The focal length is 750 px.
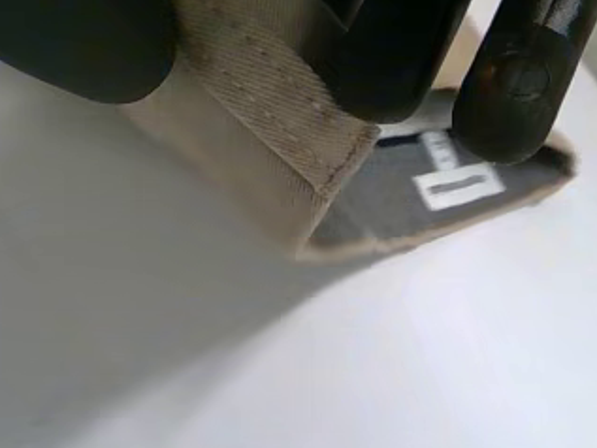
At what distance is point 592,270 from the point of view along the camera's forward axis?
0.405m

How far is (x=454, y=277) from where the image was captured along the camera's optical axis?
0.309 meters

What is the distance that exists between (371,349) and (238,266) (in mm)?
56

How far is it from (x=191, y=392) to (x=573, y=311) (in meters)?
0.228

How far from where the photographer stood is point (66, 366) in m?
0.179

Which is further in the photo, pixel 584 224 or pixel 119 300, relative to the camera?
pixel 584 224

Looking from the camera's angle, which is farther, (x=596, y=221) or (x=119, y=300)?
(x=596, y=221)

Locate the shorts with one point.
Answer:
[243,53]

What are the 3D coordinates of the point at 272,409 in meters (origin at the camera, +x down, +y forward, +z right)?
(0.051, 0.215, -0.008)

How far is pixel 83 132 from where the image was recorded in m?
0.214

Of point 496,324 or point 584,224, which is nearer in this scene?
point 496,324

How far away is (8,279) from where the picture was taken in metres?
0.178

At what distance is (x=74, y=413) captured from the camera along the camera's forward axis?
17.5cm

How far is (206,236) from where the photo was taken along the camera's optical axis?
0.751 feet

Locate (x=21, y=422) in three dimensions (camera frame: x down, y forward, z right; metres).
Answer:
(0.043, 0.166, -0.061)

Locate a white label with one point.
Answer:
(456, 189)

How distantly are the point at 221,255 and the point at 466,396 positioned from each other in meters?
0.108

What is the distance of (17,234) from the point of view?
186mm

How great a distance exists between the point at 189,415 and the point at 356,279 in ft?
0.299
